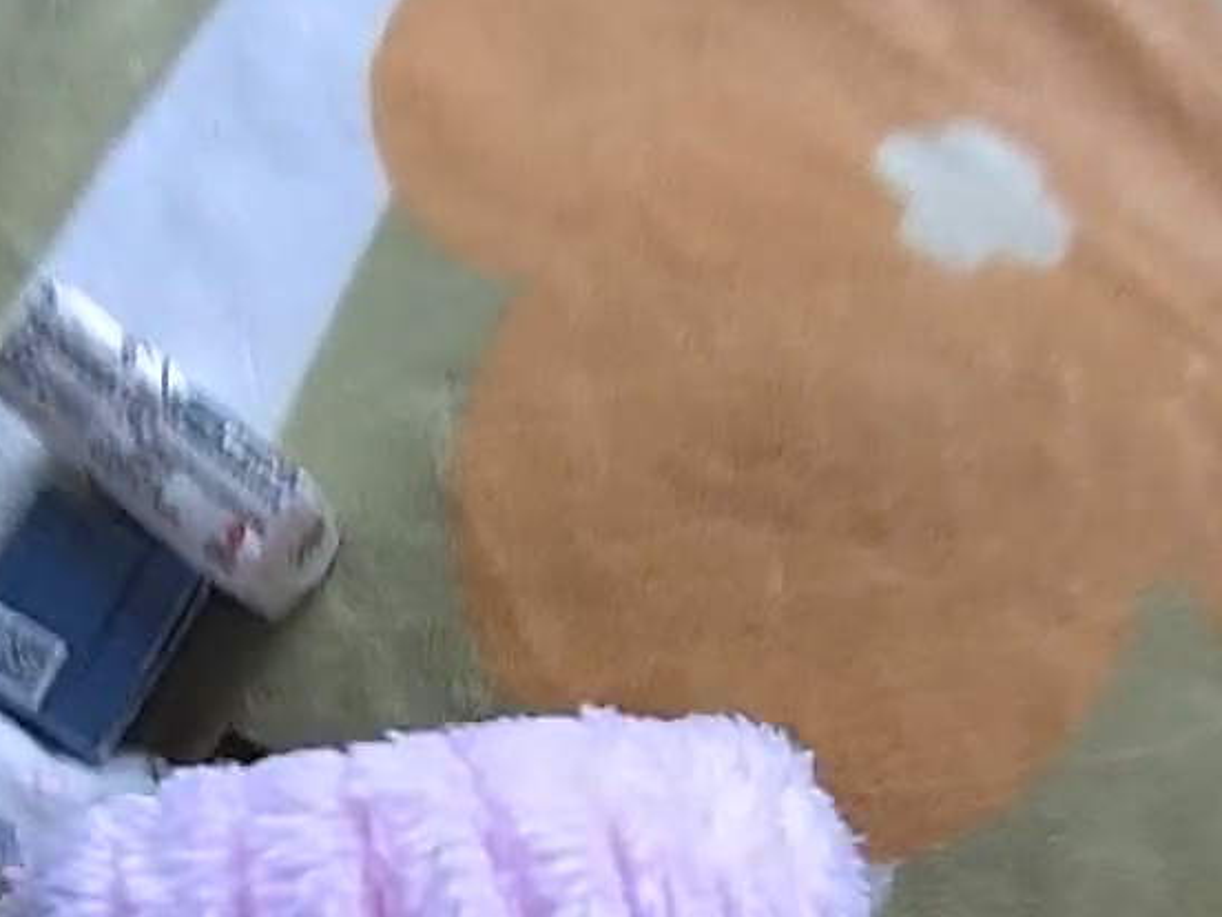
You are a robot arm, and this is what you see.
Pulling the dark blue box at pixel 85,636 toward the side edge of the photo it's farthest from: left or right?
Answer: right
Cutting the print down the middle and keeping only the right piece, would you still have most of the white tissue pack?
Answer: no
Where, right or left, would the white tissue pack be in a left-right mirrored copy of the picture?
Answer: right
